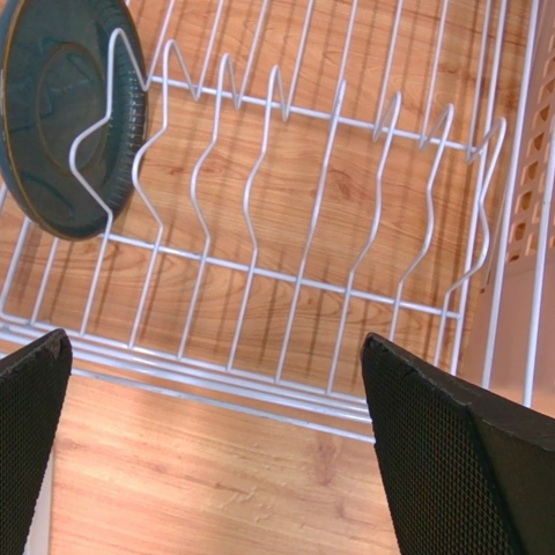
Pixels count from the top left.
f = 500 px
Would the gripper's fingertips be past the black plate at 47,54 after a 0.12 metres push forward? (yes/no)
Answer: no
Compared with the black plate at 47,54, is the dish rack at 362,201 down or up in the picture?
Answer: down
With a forward move of 0.25 metres, do the fingertips end up beyond where they'd be level with the dish rack at 362,201? (yes/no)
Answer: yes
